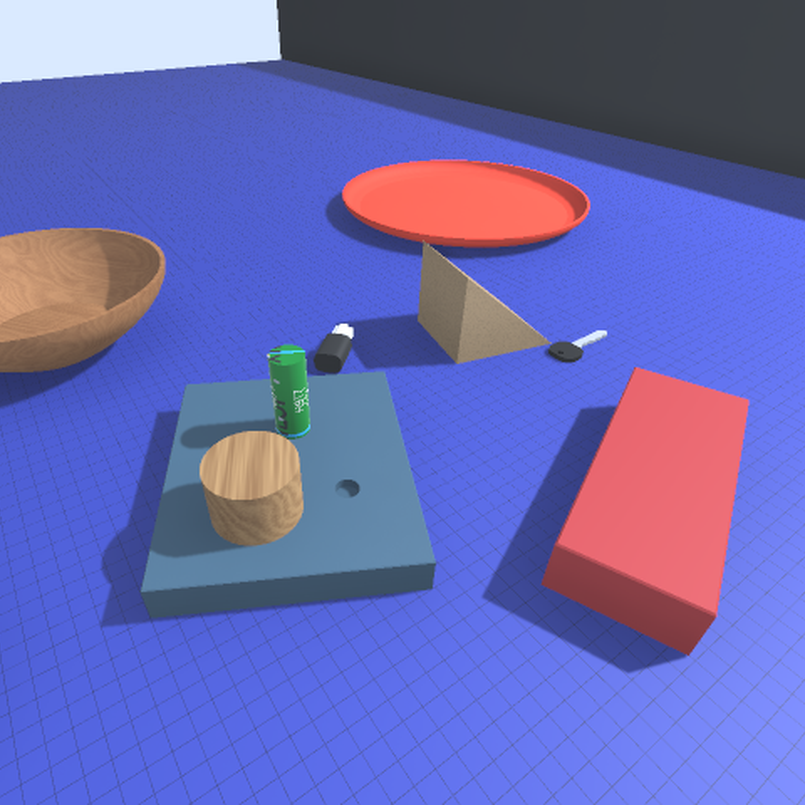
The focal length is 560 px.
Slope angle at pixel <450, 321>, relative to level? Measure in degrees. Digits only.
90
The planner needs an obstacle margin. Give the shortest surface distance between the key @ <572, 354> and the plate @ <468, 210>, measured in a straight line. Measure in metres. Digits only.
0.133
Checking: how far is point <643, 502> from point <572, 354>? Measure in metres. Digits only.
0.150
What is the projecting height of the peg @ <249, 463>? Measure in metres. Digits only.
0.027
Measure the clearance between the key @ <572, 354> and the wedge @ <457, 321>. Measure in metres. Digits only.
0.004
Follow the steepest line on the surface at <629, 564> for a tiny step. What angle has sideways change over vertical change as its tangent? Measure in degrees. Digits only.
89
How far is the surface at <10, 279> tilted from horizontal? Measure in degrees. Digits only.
45
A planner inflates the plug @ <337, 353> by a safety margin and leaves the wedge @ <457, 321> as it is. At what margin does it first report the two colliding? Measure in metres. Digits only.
0.053
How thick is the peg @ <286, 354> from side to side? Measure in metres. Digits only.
0.017
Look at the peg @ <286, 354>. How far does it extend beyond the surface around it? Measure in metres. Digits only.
0.044
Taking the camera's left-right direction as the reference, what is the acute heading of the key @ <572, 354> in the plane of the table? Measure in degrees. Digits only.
39
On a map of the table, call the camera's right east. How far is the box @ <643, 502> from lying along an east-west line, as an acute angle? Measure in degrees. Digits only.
61
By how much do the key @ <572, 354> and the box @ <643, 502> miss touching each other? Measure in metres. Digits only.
0.046
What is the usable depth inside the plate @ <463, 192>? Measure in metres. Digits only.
0.013
